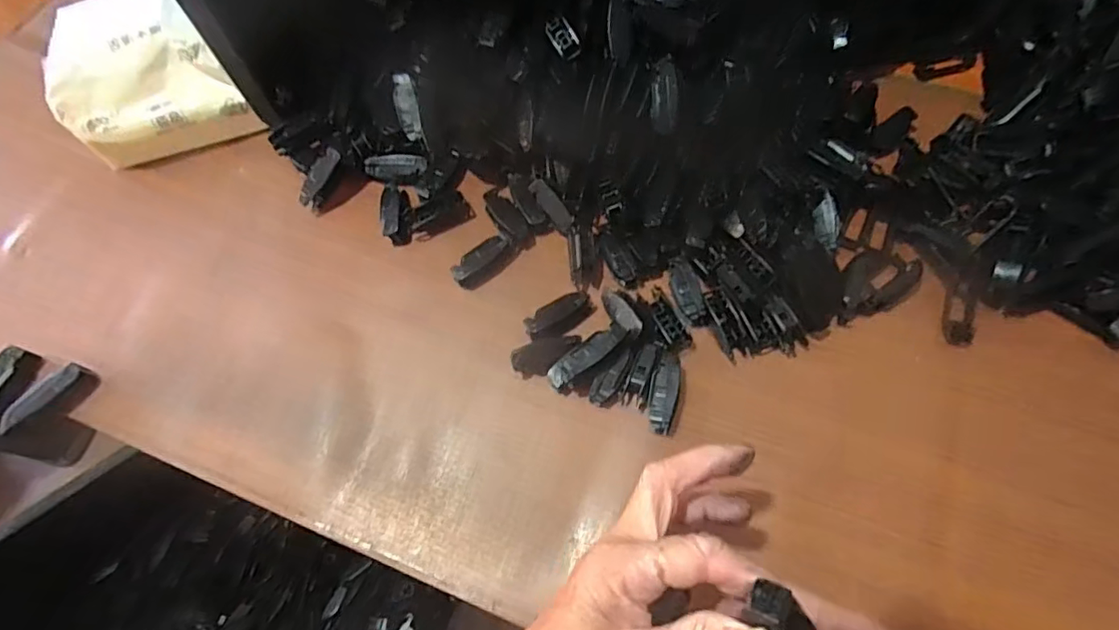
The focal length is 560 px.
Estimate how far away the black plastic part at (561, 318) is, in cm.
38.8
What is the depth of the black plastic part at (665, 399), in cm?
36.0
